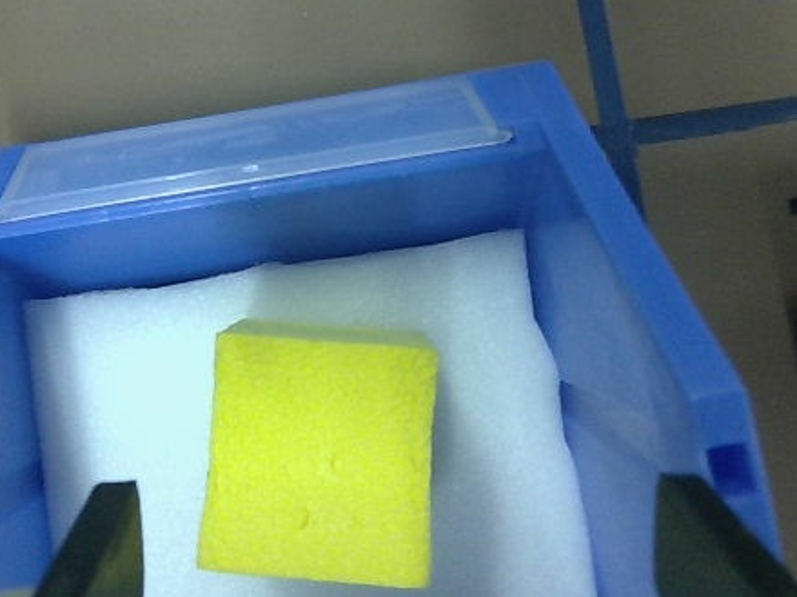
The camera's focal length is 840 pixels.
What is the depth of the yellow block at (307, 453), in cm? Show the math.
Actual size ≈ 5.7 cm
Endpoints: (209, 445), (431, 463)
Apparent size = √((431 - 209)² + (463 - 445)²) = 223 px
Distance from the camera = focal length × actual size / apparent size = 840 × 5.7 / 223 = 21.5 cm
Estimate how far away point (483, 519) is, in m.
0.27
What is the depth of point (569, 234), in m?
0.23
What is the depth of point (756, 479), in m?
0.17
